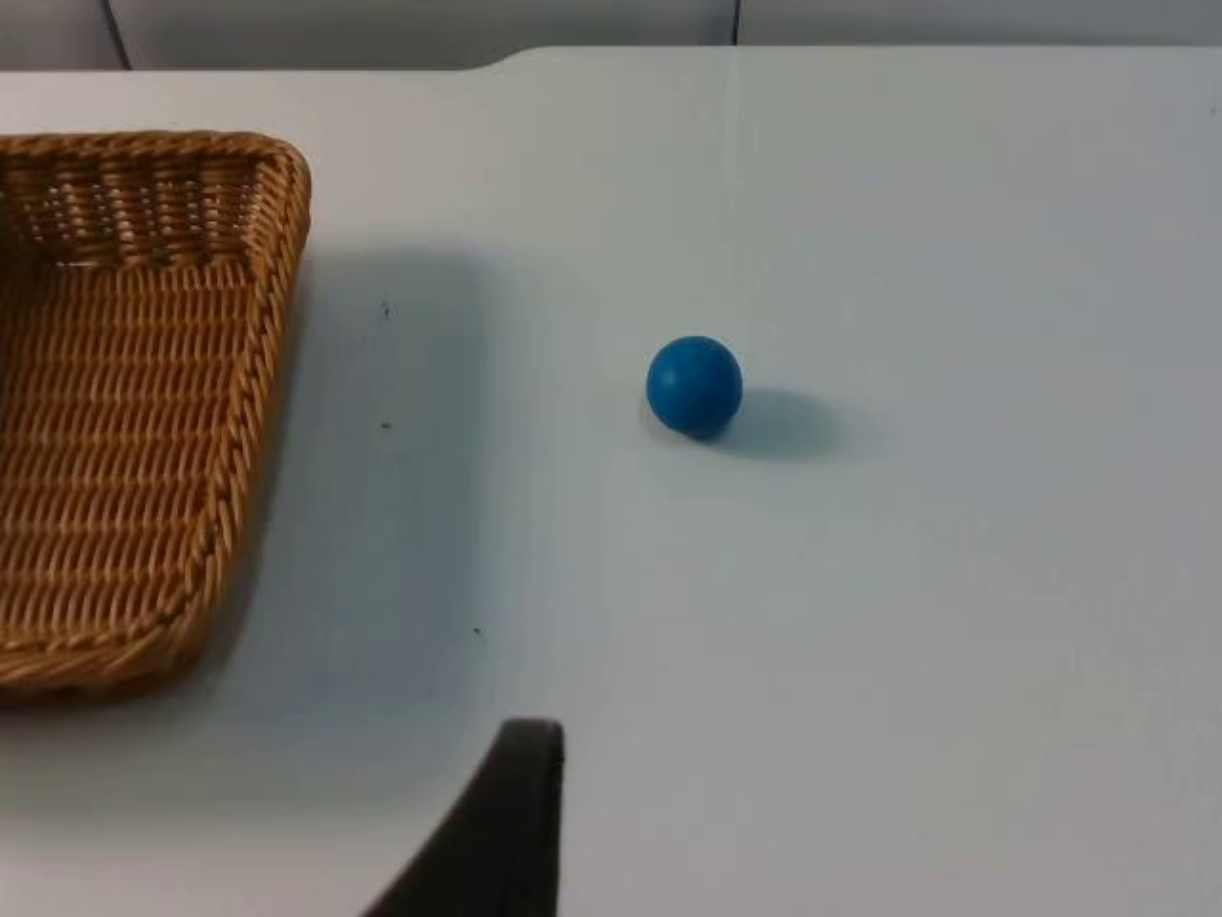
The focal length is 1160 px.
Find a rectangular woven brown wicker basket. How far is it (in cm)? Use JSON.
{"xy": [134, 383], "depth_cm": 53.2}
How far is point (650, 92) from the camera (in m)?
0.707
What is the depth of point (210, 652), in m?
0.450
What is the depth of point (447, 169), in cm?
65.7
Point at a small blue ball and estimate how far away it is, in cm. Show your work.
Pixel: (692, 383)
Opposite edges: (649, 362), (740, 408)
Span in pixels = sqrt((740 - 649)^2 + (408 - 362)^2) = 102 px
True span: about 4.4 cm
Distance = focal length * true span / span in pixels = 1160 * 4.4 / 102 = 50.0 cm
